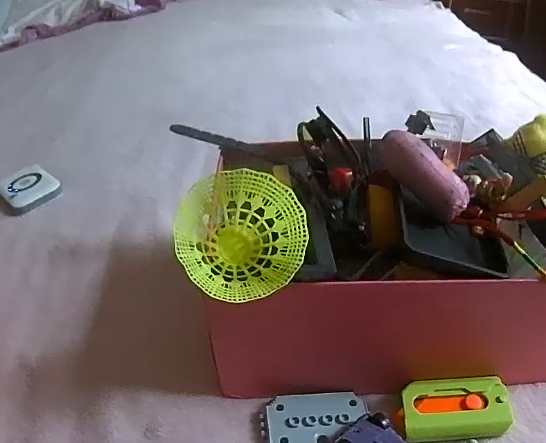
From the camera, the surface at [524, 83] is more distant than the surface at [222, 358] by 522 millimetres.
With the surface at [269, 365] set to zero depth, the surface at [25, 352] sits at 54 millimetres.
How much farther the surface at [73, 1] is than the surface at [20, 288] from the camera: 975 millimetres.
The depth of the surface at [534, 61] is 1834 millimetres.
